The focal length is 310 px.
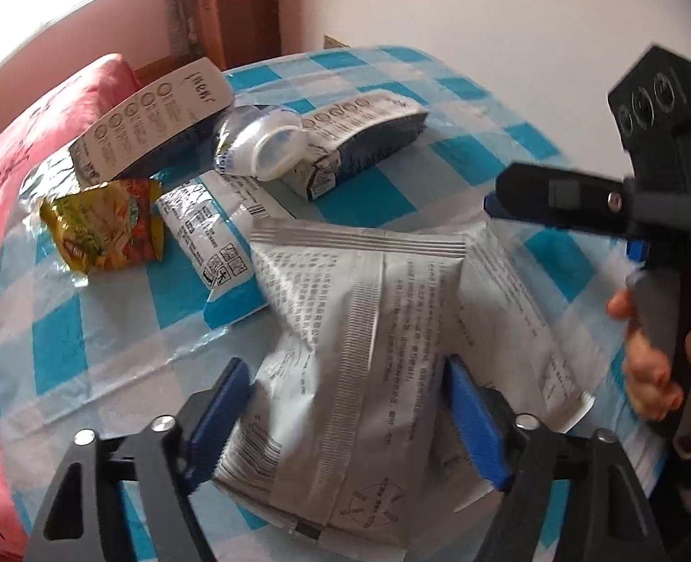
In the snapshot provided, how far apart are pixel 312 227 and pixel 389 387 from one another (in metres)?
0.07

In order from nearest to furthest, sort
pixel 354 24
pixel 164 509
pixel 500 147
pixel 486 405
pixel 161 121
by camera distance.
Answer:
pixel 164 509 → pixel 486 405 → pixel 161 121 → pixel 500 147 → pixel 354 24

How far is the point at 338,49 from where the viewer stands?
1.090 ft

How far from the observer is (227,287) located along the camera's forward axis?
134mm

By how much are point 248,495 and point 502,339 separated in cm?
12.7

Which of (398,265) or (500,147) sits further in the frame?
(500,147)

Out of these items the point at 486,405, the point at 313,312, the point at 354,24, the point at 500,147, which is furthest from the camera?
the point at 354,24

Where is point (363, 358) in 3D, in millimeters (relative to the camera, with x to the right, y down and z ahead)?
(6, 26, 101)

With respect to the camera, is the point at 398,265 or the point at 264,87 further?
the point at 264,87

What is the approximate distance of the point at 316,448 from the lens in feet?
0.29

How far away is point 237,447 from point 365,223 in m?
0.14

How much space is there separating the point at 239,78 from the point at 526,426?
1.261 ft

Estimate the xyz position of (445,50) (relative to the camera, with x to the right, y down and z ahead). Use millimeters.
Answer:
(242, -560, 556)

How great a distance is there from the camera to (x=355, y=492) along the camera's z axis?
0.277 ft

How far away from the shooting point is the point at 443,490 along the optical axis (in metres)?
0.11

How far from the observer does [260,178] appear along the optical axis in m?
0.14

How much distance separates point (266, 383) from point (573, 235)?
249 mm

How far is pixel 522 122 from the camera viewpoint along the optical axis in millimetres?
280

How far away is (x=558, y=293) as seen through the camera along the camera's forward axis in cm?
17.1

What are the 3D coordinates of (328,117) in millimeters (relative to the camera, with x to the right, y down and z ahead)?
(-12, -117, 196)

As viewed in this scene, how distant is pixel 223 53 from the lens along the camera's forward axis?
1.10 metres

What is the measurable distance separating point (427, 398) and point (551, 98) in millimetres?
626

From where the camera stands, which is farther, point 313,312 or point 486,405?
point 313,312
